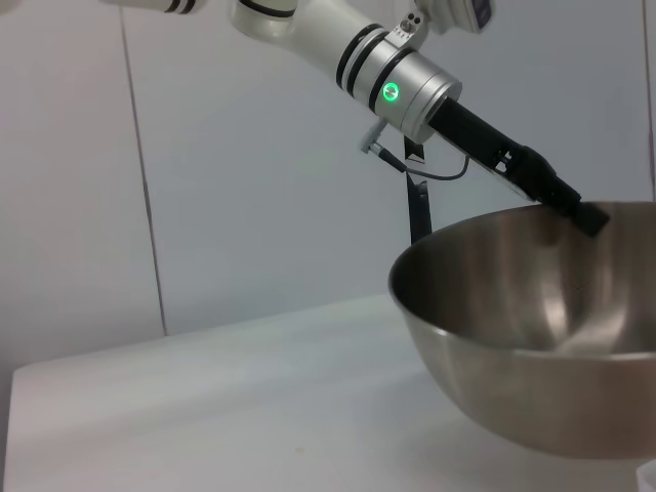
Question: What depth does the camera see the spot at pixel (473, 308) at (centimeters)? No need to be exact.
Answer: approx. 49 cm

Question: How far away from the viewer does the spot at pixel (79, 411) sit (centimeters)? No need to be exact.
Answer: approx. 62 cm

Question: Estimate the camera's range to the spot at pixel (592, 386). Report lengths in centimeters. No need to be exact.
Answer: approx. 32 cm

Question: From this vantage point, how far off is the spot at pixel (562, 239) (centimeters)? No need to be exact.
Answer: approx. 49 cm

